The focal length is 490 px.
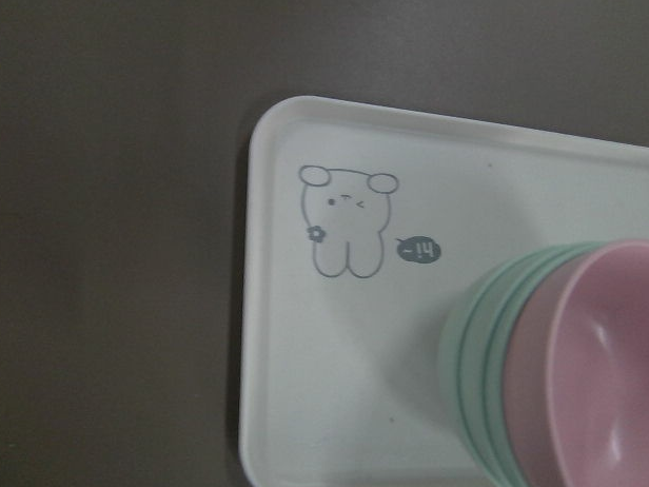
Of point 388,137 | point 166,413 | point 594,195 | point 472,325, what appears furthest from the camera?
point 594,195

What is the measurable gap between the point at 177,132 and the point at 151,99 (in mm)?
22

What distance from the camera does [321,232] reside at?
0.28 meters

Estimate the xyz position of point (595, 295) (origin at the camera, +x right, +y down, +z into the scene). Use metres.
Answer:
(0.138, 0.026, 0.249)

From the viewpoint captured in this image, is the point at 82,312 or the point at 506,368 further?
the point at 82,312

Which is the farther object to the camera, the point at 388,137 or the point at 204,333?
the point at 388,137

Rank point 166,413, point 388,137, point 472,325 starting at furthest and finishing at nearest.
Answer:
point 388,137 > point 166,413 > point 472,325

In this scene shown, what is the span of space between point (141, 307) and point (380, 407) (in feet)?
0.47

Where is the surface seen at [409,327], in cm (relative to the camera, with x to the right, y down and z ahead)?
(5.0, 4.9, 28.9)

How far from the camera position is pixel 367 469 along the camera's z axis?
10.86 inches

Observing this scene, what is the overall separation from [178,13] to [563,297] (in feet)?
0.79

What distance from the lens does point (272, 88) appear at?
280 millimetres

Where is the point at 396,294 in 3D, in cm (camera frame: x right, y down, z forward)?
(4.2, 3.0, 28.8)

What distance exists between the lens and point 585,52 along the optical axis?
0.34m

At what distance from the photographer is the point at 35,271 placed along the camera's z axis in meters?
0.24

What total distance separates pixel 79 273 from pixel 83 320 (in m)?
0.02

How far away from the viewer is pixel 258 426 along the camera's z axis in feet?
0.86

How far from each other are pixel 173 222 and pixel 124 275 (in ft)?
0.12

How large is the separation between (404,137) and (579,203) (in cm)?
13.0

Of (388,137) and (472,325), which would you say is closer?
(472,325)

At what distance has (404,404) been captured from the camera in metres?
0.28

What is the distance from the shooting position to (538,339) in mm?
189

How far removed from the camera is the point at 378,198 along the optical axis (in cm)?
29.1
